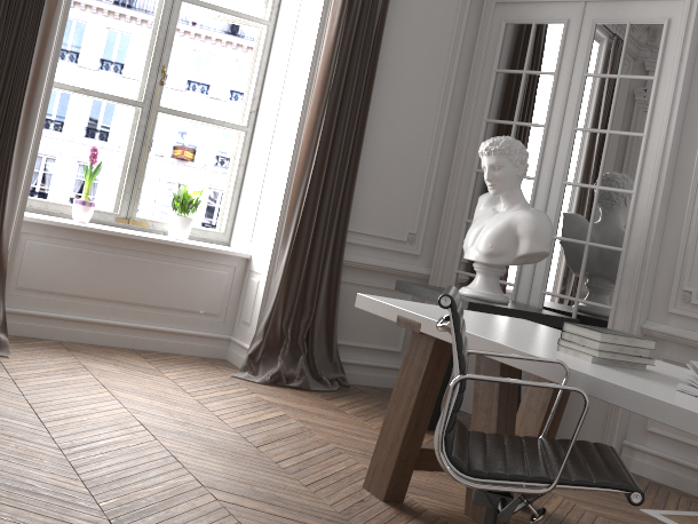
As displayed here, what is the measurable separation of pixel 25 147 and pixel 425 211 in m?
2.58

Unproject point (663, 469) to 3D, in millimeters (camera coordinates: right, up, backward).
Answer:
(1661, -1091, -5433)

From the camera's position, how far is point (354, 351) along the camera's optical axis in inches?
260

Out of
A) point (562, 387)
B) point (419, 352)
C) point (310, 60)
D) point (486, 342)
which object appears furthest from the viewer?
point (310, 60)

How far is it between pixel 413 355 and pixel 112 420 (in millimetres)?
1386

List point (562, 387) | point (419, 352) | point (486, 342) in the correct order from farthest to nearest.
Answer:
point (419, 352) > point (486, 342) > point (562, 387)

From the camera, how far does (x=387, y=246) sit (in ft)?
21.7

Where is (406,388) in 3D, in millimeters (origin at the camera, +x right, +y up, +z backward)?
(227, -489, -4011)

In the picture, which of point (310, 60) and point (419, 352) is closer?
point (419, 352)

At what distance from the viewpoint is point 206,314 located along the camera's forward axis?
256 inches

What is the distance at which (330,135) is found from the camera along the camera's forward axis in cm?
615

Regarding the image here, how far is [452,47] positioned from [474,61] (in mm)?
174

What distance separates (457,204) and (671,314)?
1.66 m

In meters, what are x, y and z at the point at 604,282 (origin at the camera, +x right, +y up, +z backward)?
(1.46, -0.11, -5.77)

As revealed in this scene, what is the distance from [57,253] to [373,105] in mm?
2133

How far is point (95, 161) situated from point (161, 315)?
1.03 m

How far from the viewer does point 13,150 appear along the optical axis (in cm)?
541

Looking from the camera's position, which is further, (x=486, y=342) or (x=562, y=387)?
(x=486, y=342)

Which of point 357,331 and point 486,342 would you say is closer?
point 486,342

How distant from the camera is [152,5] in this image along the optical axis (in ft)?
30.2

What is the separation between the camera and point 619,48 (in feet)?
19.2

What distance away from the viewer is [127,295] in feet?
20.5

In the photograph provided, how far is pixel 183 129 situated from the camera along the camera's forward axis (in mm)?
9458
